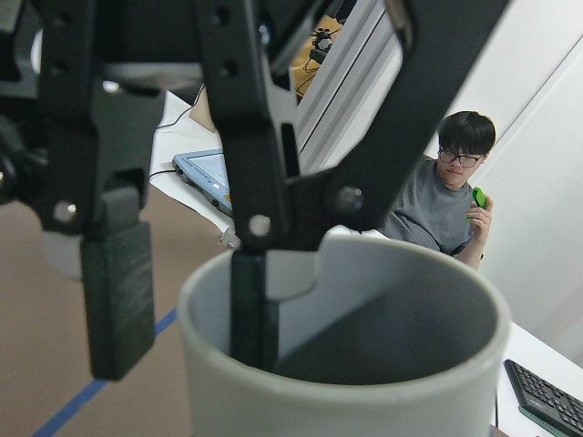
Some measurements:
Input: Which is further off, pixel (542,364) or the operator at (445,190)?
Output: the operator at (445,190)
